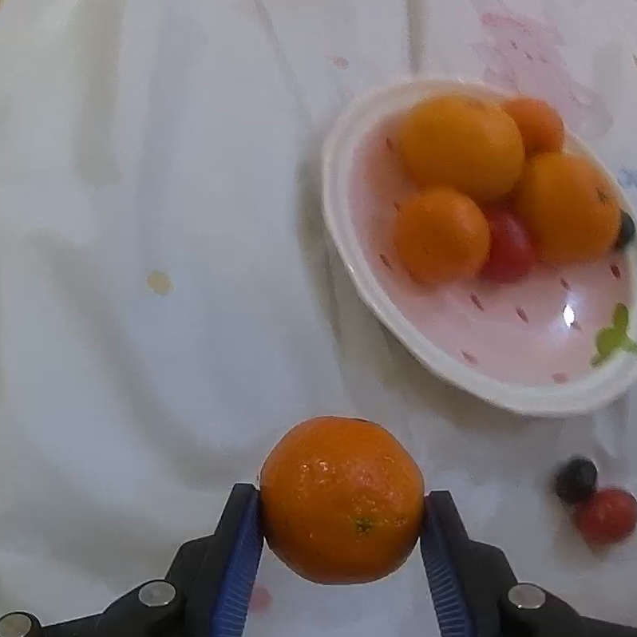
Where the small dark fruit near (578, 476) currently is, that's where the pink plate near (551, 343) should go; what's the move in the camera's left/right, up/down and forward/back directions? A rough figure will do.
Right 0 cm, down 6 cm and back 3 cm.
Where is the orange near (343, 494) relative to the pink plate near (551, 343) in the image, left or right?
Left.
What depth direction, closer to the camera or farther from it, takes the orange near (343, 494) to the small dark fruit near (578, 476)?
Farther.
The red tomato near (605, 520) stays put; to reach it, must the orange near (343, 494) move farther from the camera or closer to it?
Farther.
